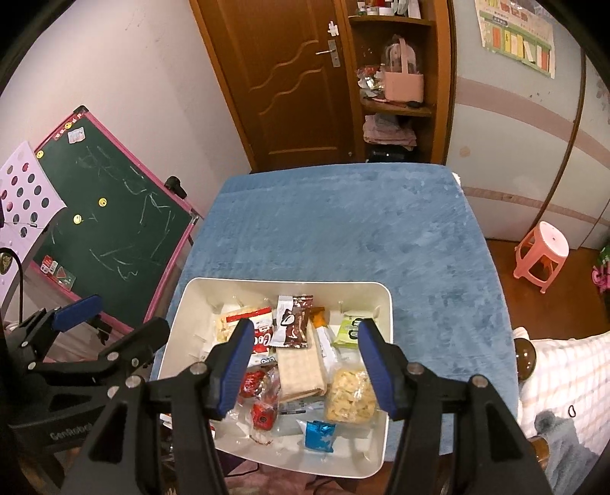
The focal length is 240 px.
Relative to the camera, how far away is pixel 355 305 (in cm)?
34.3

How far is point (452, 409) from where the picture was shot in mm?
66

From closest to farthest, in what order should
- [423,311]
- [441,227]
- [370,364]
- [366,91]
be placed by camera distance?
[370,364] → [423,311] → [441,227] → [366,91]

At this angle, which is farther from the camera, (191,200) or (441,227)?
(191,200)

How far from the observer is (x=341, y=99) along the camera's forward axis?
1.228 meters

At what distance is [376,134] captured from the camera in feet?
3.491

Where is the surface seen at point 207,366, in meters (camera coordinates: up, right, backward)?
(-0.043, -0.040, -0.084)

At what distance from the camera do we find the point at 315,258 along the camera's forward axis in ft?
1.442

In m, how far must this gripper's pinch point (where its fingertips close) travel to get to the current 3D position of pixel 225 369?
0.057

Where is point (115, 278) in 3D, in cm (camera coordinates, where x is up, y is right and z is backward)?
(-5.1, -58.2, -53.9)

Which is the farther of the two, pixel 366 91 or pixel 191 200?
pixel 191 200

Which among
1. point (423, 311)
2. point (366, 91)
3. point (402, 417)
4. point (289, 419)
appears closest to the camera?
point (402, 417)

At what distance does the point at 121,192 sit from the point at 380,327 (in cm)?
82.6

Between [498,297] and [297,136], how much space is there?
161.7 cm

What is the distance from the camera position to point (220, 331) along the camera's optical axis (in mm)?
360

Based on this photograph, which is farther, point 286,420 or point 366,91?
point 366,91

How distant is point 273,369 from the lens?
298 mm

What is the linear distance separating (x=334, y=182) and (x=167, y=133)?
3.187ft

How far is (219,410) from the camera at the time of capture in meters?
0.067

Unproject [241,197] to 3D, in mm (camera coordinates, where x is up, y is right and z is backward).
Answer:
(175, -172, -599)

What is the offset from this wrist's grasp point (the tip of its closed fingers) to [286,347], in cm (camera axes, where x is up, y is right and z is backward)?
(-7.8, -2.7, -16.8)

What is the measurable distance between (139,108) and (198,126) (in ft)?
1.495

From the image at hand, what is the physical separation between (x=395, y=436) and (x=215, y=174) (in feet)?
5.115

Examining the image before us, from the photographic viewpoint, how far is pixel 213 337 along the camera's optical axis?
38.4cm

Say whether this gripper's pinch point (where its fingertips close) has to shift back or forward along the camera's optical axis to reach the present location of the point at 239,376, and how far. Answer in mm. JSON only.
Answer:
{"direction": "back", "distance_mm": 34}

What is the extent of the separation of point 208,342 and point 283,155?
64.06 inches

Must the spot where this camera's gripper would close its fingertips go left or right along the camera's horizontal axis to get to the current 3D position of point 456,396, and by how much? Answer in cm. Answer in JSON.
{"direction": "right", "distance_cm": 5.8}
